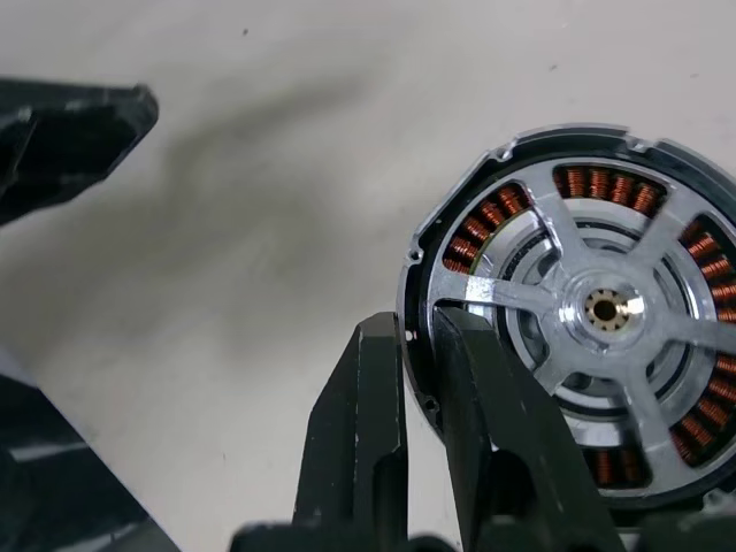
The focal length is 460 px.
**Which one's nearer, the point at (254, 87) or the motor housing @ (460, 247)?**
Closer: the motor housing @ (460, 247)

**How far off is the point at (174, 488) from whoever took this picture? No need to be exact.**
Around 15 centimetres.

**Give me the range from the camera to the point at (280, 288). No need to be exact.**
That's 16 centimetres.

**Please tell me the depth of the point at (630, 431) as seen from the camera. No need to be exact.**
It's 9 centimetres away.

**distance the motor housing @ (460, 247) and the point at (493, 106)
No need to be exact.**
Around 9 centimetres, point to point.

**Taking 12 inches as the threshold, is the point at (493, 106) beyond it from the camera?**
No.

